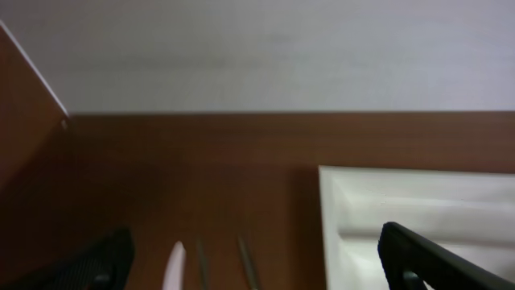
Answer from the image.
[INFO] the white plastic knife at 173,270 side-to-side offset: left 121 millimetres
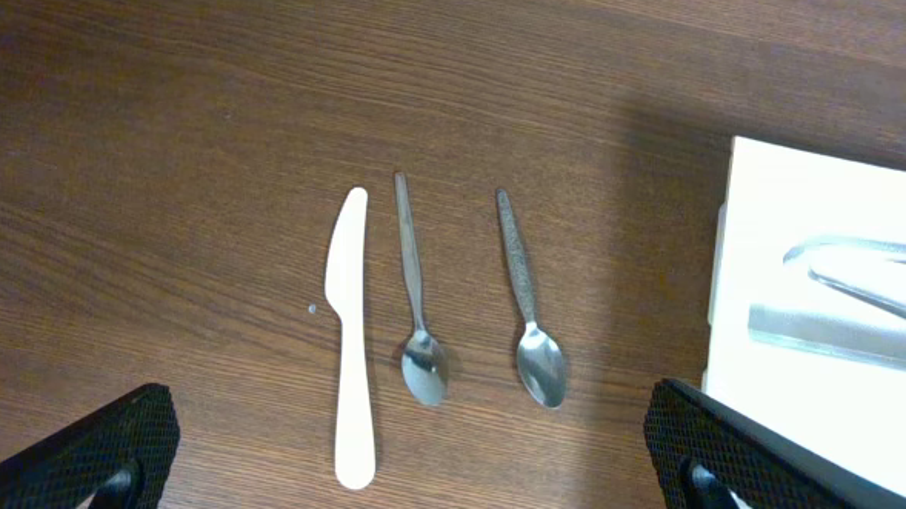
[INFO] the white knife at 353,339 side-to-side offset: left 37 millimetres
